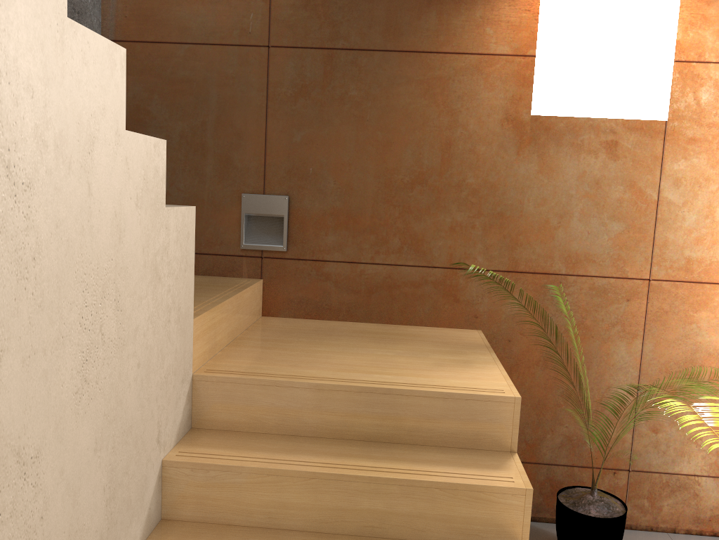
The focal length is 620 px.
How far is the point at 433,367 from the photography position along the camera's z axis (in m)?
2.24

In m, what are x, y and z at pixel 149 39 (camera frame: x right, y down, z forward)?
(-0.97, -1.07, 2.89)

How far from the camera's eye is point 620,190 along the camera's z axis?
282cm

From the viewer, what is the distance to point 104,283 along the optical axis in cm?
137

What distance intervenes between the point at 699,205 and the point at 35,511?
110 inches

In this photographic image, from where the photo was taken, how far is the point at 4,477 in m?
1.05

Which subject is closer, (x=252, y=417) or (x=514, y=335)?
(x=252, y=417)

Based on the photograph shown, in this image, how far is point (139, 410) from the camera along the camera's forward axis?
1603mm

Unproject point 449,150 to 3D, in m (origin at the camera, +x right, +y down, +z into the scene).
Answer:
(0.41, -0.55, 2.85)

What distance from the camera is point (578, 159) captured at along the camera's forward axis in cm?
282

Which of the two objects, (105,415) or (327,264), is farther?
(327,264)

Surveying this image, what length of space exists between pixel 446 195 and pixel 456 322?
60 centimetres

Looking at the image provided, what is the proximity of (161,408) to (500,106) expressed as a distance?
77.0 inches

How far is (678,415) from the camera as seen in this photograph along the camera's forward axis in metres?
2.92

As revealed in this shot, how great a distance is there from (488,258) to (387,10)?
1.21 metres

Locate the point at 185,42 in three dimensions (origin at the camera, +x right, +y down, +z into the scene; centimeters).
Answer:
(-80, -105, 288)

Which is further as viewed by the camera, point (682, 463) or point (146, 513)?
point (682, 463)

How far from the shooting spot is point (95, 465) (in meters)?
1.38

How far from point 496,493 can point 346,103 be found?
184cm

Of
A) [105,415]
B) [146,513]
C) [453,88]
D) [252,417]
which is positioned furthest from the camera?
[453,88]

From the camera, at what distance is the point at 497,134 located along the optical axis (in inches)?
111

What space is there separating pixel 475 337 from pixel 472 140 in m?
0.89

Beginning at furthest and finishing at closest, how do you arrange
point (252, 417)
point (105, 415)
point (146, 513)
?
point (252, 417)
point (146, 513)
point (105, 415)
